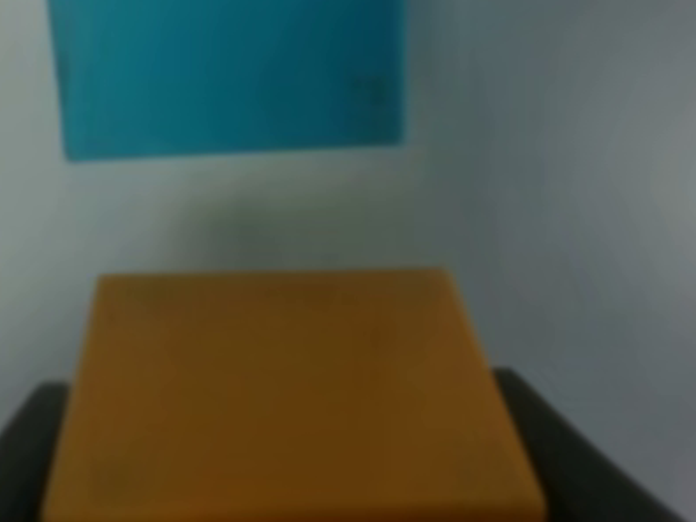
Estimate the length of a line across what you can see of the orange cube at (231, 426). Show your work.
Actual size ≈ 4.2 cm
Opposite edges: (62, 426), (511, 426)
Size in pixels = 511 - 62 = 449 px
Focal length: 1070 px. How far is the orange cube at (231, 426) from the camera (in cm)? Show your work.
Distance from the camera = focal length · actual size / size in pixels = 1070 · 4.2 / 449 = 10.0 cm
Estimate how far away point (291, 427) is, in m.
0.100
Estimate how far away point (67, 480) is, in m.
0.094
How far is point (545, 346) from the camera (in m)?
0.182
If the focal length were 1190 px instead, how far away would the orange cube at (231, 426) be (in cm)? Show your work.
Distance from the camera = focal length · actual size / size in pixels = 1190 · 4.2 / 449 = 11.1 cm
